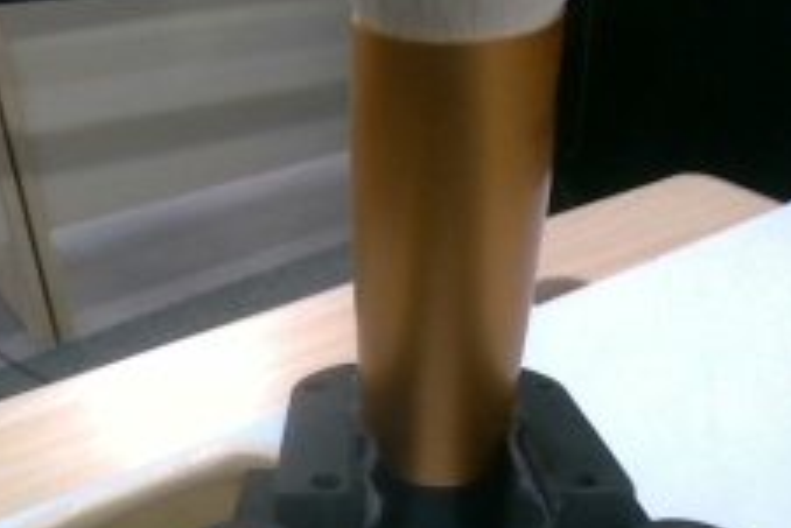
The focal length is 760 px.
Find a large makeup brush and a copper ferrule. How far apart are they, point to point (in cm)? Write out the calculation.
Large makeup brush: pixel (456, 19), depth ≈ 6.3 cm
Copper ferrule: pixel (449, 99), depth ≈ 6.6 cm
Offset in the image plane ≈ 0.6 cm
Depth offset = 6.6 - 6.3 = 0.3 cm
Total distance = √(offset in the image plane² + depth offset²) = √(0.6² + 0.3²) = 0.7 cm
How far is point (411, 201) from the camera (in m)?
0.072
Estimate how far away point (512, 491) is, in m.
0.087
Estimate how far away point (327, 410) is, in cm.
9.3
